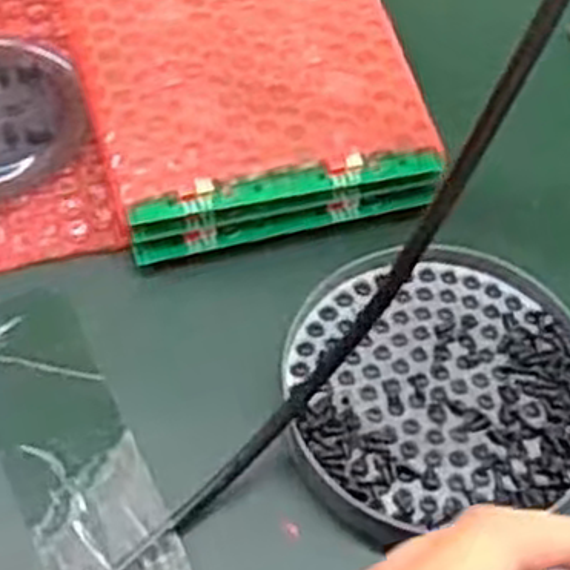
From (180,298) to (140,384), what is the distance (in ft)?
0.13

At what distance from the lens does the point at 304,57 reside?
1.475ft

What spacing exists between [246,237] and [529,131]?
14.2 cm

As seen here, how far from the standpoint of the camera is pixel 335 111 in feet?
1.41

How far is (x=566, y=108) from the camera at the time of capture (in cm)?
49.5

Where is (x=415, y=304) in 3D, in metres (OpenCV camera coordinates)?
(0.050, 0.008, 0.421)

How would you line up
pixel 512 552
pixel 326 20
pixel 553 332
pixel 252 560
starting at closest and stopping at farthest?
pixel 512 552 < pixel 252 560 < pixel 553 332 < pixel 326 20

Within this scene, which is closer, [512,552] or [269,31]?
[512,552]

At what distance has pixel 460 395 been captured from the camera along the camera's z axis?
0.40 m

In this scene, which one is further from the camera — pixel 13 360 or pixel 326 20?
pixel 326 20

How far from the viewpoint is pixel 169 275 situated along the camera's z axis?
16.92 inches

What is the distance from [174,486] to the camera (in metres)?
0.38

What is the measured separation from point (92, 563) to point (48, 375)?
0.07 metres

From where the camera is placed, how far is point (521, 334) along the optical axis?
417 millimetres

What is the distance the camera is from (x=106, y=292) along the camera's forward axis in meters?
0.42

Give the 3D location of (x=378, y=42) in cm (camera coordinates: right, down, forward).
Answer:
(4.0, -10.3, 46.0)

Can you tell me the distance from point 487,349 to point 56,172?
0.614ft

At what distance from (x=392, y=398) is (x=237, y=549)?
77 mm

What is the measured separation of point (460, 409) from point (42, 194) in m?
0.19

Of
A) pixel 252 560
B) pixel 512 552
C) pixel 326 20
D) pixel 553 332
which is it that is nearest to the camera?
pixel 512 552

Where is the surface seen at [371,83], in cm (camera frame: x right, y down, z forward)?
(3.5, -8.3, 44.7)

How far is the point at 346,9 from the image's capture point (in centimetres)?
46.5

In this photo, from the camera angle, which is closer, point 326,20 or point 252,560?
point 252,560
